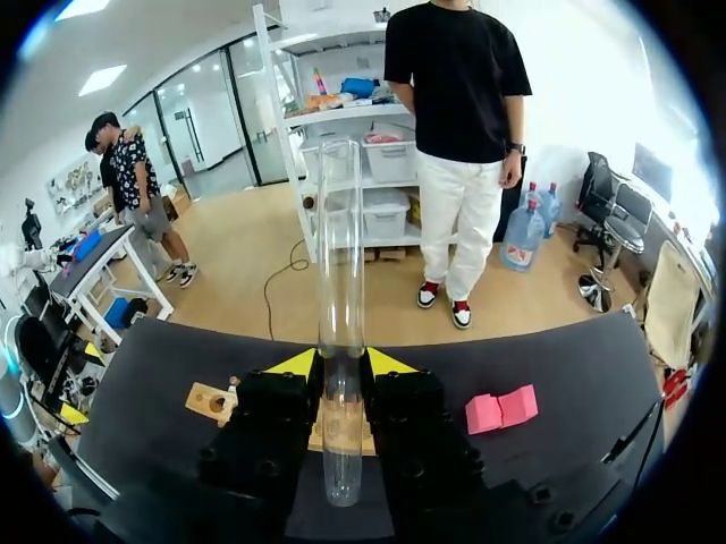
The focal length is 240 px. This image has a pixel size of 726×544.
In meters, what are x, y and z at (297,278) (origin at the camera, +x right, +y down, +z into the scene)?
(-0.353, 0.099, 1.652)

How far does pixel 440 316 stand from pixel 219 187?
13.073ft

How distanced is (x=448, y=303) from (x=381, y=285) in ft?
1.41

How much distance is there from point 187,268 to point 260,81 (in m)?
2.51

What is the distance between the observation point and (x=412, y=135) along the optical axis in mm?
1037

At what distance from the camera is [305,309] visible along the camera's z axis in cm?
143.3

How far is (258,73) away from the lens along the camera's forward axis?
222.5 centimetres

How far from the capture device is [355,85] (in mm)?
1101

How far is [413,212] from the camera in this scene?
154.0cm

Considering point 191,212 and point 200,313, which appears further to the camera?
point 191,212

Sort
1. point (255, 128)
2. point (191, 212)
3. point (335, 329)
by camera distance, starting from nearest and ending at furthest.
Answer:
point (335, 329) < point (255, 128) < point (191, 212)

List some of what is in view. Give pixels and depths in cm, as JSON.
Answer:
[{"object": "tube", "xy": [338, 261], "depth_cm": 10.5}, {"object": "rack", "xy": [210, 399], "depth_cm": 19.9}]

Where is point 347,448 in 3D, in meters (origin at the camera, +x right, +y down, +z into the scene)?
(0.000, 0.081, 0.082)

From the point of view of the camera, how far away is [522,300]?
3.893 feet

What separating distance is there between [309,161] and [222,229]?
1683 mm

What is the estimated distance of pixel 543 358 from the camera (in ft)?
0.82

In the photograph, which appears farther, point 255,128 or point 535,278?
point 255,128

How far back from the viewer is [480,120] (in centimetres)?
60.0
